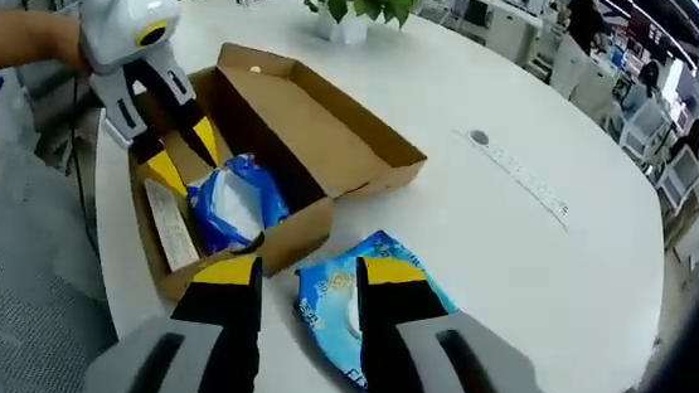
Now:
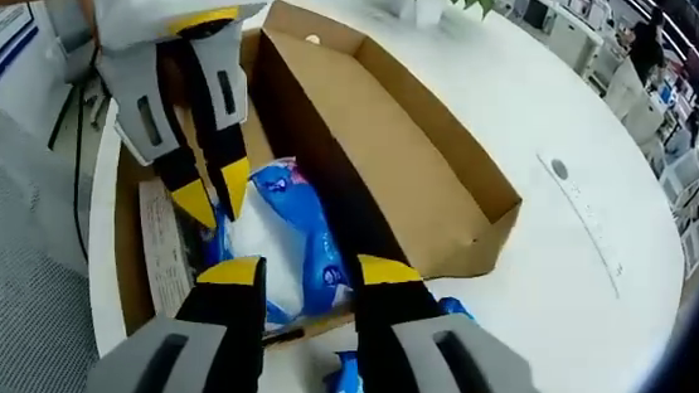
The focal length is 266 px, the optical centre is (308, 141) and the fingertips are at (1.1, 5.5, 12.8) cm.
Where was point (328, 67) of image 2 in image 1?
[269, 88]
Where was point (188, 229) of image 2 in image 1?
[181, 207]
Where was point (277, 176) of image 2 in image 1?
[242, 164]
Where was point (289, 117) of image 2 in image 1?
[246, 129]
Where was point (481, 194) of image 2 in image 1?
[390, 157]
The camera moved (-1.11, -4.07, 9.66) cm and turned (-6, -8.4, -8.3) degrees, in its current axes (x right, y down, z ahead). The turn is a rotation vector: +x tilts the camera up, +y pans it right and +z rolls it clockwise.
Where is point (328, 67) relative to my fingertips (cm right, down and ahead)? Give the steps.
In image 1: (269, 88)
Lens distortion: too large to triangulate
Depth by eye: about 27.9 cm
Right of the camera: about 2.1 cm
Down from the camera: about -8.0 cm
From the fingertips = (right, down, depth) - fingertips = (2.1, -8.0, 27.9) - (1.1, 5.5, 12.8) = (1.0, -13.5, 15.1) cm
If I closed now, would that point be between the fingertips? no
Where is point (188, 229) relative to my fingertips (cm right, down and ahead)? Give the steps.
In image 1: (181, 207)
Lens distortion: large, but it has little effect on this depth
Corrected for the turn = (181, 207) rotated by (6, 8.4, 8.3) degrees = (222, 160)
Shift in y = 160 - 229 = -69 px
Pixels from centre = 160 - 141 = 19 px
Depth = (focal length * move down - pixels from centre * move ahead) / shift = (266 * (-4.07) - 19 * 9.66) / (-69) = (-1082.62 - 183.54) / (-69) = -1266.16 / (-69) = 18.4 cm
Right of the camera: about -9.4 cm
Down from the camera: about 6.8 cm
From the fingertips = (right, down, depth) - fingertips = (-9.4, 6.8, 18.4) - (1.1, 5.5, 12.8) = (-10.5, 1.3, 5.6) cm
If I closed now, would that point be between the fingertips? no
